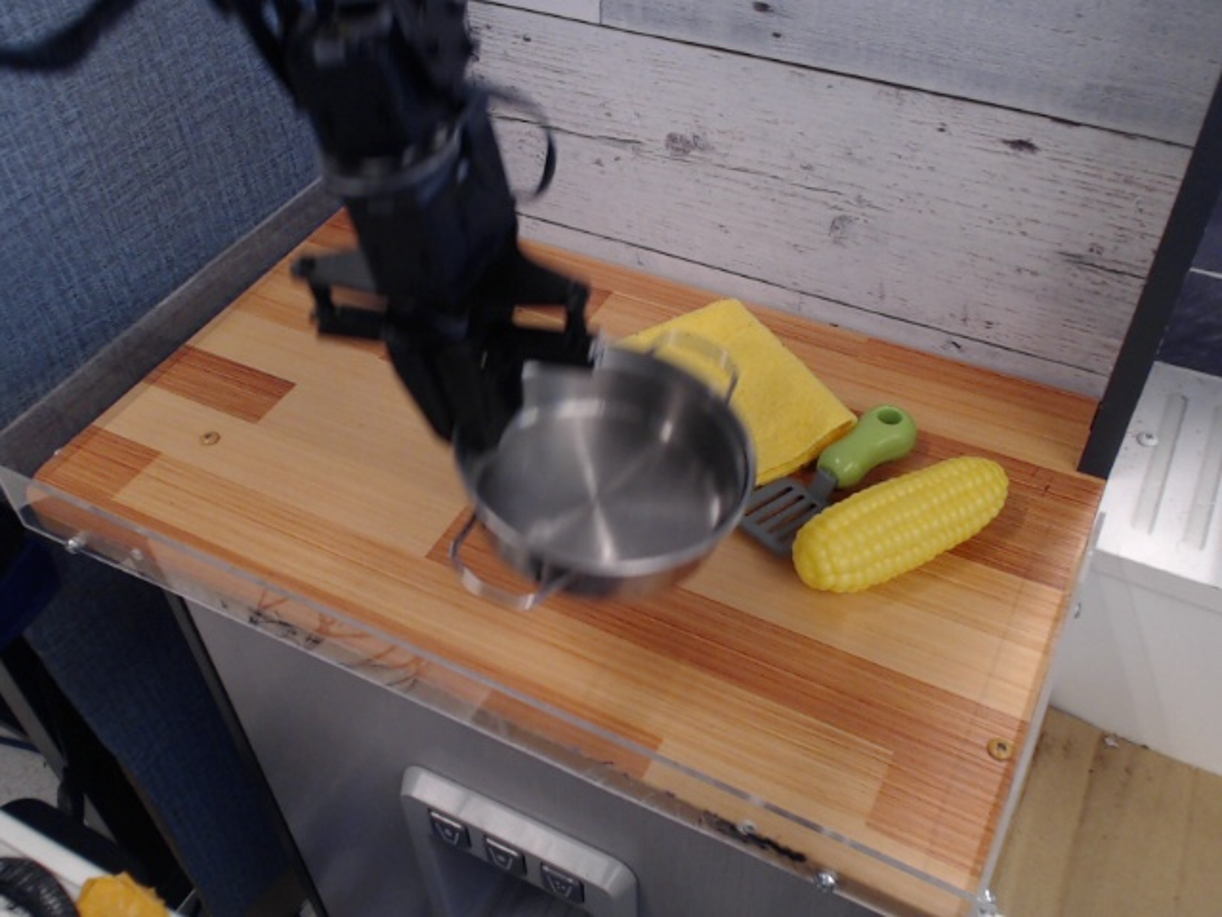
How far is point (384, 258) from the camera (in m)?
0.34
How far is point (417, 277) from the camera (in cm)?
34.2
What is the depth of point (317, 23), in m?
0.31
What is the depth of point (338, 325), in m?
0.38
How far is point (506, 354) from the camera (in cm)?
36.2
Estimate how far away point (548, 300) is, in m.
0.34
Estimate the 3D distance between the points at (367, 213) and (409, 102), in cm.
3.8
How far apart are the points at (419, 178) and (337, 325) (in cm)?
8.7
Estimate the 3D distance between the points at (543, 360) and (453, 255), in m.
0.04
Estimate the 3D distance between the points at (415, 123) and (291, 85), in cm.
3.5
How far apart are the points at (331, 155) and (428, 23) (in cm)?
4.5
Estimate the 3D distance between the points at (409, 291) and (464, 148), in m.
0.04
